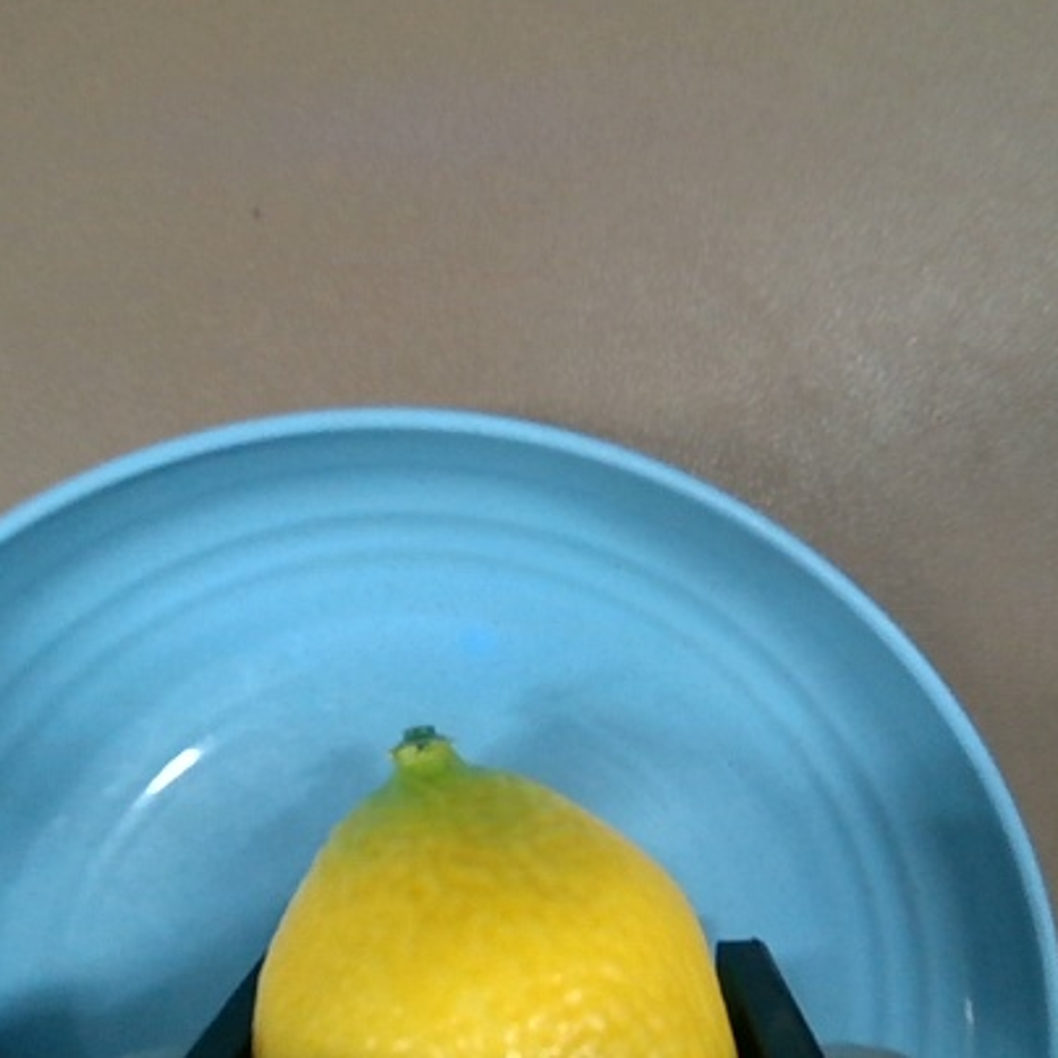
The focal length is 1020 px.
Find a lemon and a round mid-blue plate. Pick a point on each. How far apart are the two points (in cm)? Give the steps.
Lemon: at (496, 1043), depth ~ 10.1 cm
Round mid-blue plate: at (37, 820), depth ~ 14.5 cm
Difference across the image ~ 7.1 cm
Depth difference = 14.5 - 10.1 = 4.4 cm
Distance = sqrt(difference across the image**2 + depth difference**2) = sqrt(7.1**2 + 4.4**2) = 8.4 cm
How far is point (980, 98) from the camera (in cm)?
16.4
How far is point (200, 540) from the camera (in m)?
0.142
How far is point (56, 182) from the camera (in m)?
0.154
